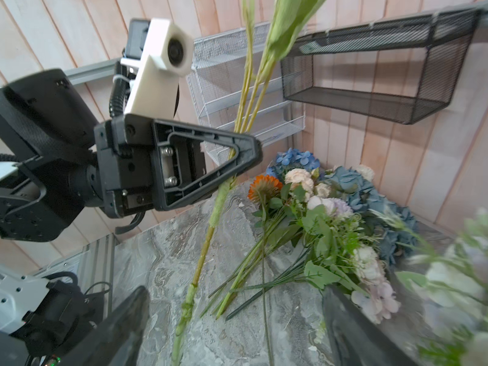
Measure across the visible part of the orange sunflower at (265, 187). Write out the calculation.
Actual span ≈ 8.6 cm
Edge pixels: (255, 202), (273, 177)
Apparent span = √((273 - 255)² + (202 - 177)²) = 31 px
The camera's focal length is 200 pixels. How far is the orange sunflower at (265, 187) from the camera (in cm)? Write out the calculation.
Depth = focal length × actual span / apparent span = 200 × 8.6 / 31 = 55.5 cm
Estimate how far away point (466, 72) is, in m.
0.36
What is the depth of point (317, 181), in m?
0.59
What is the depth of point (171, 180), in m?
0.15
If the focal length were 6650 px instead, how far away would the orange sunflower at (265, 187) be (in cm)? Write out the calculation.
Depth = focal length × actual span / apparent span = 6650 × 8.6 / 31 = 1844.8 cm
